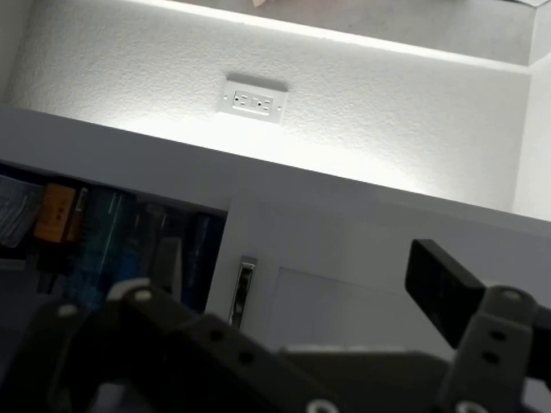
(1) If this photo were flipped upside down, would the wall outlet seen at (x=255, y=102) appear below the metal handle?
Solution: yes
(2) Advising a photographer using on-camera flash on two matching objects: which risks being underexposed, the wall outlet or the metal handle?
Solution: the wall outlet
(3) Using the usual image convention with the origin at the top-left corner, which has a greater row index: the metal handle or the wall outlet?
Solution: the metal handle
